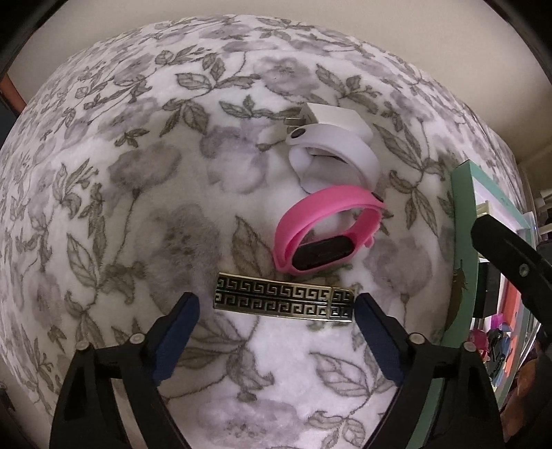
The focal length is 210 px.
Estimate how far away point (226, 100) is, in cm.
15.2
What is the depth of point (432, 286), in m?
0.135
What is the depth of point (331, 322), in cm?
12.4
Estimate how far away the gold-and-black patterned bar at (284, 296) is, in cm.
11.4
